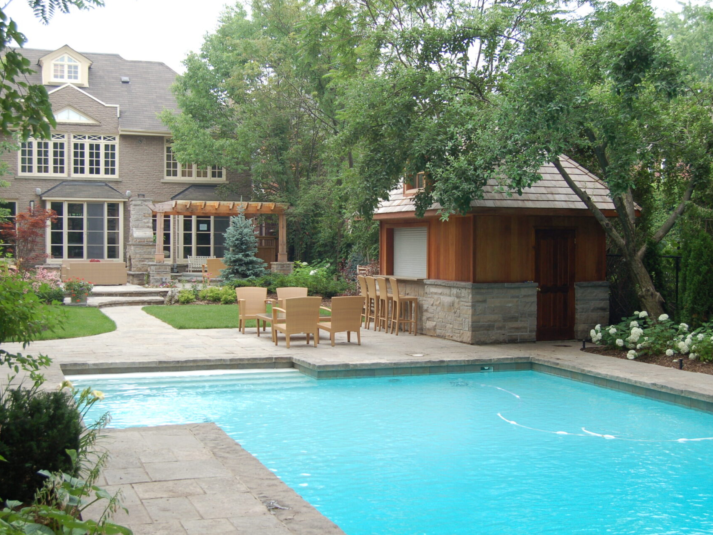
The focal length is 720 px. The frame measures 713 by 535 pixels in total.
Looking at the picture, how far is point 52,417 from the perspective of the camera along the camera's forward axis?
14.1ft

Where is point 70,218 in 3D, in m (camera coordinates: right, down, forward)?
(-11.27, -1.93, 28.44)

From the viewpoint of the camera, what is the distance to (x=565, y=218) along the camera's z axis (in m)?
13.3

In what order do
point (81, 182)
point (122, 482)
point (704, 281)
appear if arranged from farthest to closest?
1. point (81, 182)
2. point (704, 281)
3. point (122, 482)

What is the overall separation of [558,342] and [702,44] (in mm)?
33437

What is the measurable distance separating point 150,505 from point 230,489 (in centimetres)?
59

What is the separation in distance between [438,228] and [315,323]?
3167mm

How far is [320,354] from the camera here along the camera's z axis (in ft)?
37.1

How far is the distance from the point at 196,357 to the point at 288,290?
4.27 meters

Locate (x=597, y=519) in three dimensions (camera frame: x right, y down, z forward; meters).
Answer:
(1.81, 1.89, 5.41)

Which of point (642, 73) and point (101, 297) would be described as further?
point (101, 297)

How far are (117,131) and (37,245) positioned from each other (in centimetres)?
562

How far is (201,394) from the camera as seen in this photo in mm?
9345

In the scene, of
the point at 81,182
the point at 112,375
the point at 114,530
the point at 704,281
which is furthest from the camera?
the point at 81,182

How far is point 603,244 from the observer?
44.2 feet

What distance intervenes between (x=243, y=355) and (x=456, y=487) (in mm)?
5528

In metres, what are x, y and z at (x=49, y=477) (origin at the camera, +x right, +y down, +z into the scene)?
(-1.63, 1.12, 3.84)

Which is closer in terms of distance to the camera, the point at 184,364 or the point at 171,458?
the point at 171,458

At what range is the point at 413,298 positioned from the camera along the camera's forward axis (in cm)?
1412

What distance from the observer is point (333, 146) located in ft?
43.5

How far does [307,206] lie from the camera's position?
26399 mm

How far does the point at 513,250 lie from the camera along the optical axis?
42.1ft

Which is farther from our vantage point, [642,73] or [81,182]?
[81,182]
